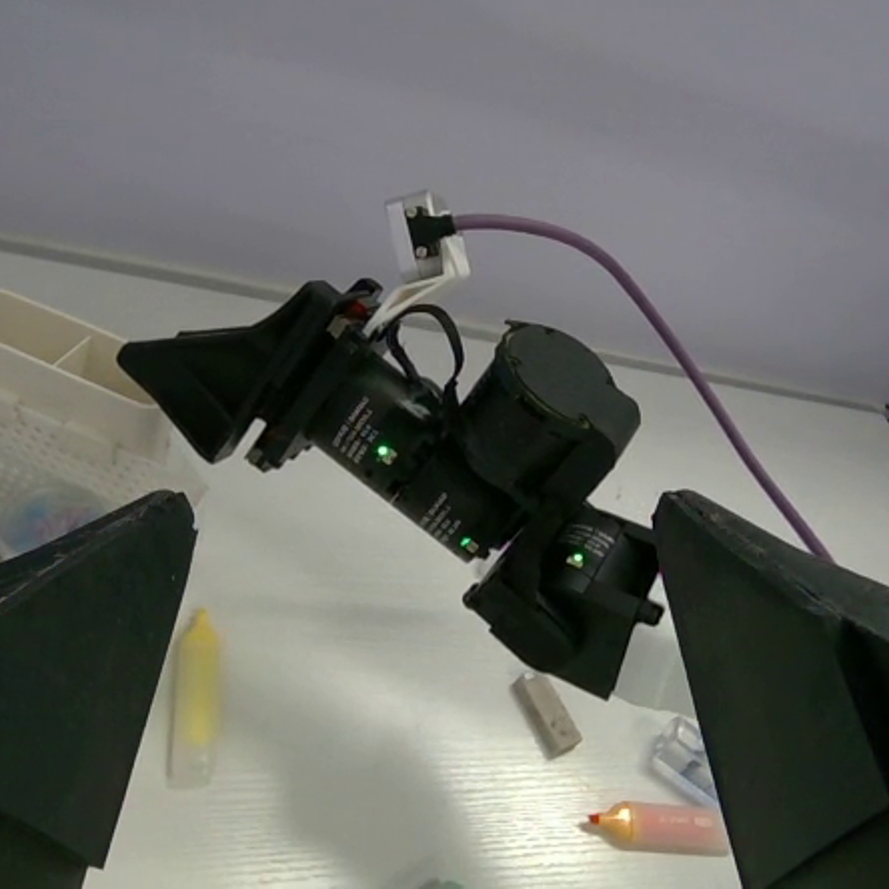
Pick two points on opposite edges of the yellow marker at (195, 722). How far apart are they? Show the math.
Physical size ≈ 10.3 cm
Edge pixels: (191, 785), (203, 609)
Size in pixels = √((203 − 191)² + (785 − 609)²) = 176 px
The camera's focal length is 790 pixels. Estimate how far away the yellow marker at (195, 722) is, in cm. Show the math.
Depth = focal length × physical size ÷ size in pixels = 790 × 10.3 ÷ 176 = 46.2 cm
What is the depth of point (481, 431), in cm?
33.5
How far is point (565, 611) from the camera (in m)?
0.348
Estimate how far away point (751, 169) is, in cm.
75.3
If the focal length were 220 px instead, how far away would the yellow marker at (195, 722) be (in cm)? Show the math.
Depth = focal length × physical size ÷ size in pixels = 220 × 10.3 ÷ 176 = 12.9 cm
